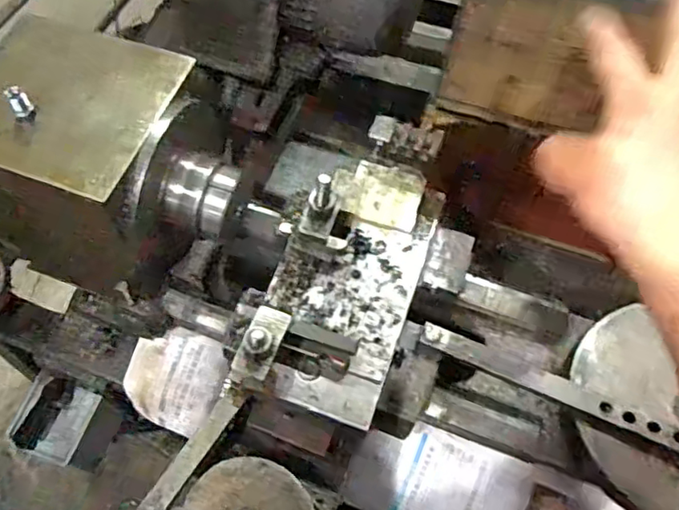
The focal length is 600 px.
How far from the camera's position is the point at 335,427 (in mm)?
491

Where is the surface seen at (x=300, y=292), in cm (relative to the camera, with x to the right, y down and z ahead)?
(-3.5, 3.2, 50.1)

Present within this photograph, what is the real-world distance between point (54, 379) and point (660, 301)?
62.0 cm

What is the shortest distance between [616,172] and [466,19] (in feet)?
0.92

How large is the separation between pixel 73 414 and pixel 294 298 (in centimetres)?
37.1

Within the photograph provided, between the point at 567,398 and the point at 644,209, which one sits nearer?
the point at 644,209

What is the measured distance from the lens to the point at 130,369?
0.65m

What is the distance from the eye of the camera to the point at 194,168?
0.48 m

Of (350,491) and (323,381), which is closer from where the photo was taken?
(323,381)

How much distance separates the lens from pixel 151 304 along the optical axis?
0.57 m

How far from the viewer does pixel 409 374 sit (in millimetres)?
537

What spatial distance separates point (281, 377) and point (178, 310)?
171 millimetres

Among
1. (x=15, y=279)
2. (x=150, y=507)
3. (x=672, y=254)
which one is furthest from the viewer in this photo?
(x=15, y=279)

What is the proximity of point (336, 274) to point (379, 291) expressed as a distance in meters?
0.04

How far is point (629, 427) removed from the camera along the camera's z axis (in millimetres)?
510

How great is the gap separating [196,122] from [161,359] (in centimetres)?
29.3

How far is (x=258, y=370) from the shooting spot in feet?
1.41

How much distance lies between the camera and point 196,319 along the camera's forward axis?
0.59m

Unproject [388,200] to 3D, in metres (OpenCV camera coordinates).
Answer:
(0.043, -0.051, 0.601)

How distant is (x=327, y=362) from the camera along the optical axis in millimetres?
471

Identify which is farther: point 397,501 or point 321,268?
point 397,501

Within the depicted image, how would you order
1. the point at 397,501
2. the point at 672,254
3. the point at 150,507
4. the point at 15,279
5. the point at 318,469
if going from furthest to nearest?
the point at 15,279 → the point at 397,501 → the point at 318,469 → the point at 150,507 → the point at 672,254

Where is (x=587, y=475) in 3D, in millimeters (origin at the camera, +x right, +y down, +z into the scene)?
(204, 188, 545)
